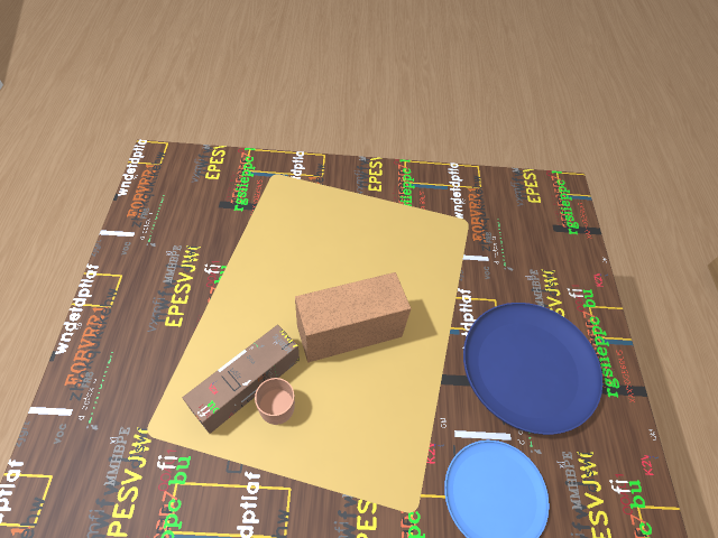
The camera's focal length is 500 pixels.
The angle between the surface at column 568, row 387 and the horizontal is 0°.
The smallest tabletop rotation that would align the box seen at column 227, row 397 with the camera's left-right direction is 44°.
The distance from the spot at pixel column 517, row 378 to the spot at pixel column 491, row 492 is 17.2 centimeters.
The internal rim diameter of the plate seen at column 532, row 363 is 20.4 centimeters.
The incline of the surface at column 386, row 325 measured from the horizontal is 90°.
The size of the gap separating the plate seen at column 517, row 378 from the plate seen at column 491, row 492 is 2.4 centimeters.
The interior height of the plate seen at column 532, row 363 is 1.9 centimeters.
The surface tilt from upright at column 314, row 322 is 90°.
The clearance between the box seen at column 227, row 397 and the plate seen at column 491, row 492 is 25.7 centimeters.
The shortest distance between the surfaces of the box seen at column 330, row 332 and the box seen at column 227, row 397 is 1.1 centimeters.
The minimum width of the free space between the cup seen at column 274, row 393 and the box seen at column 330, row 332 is 5.3 centimeters.
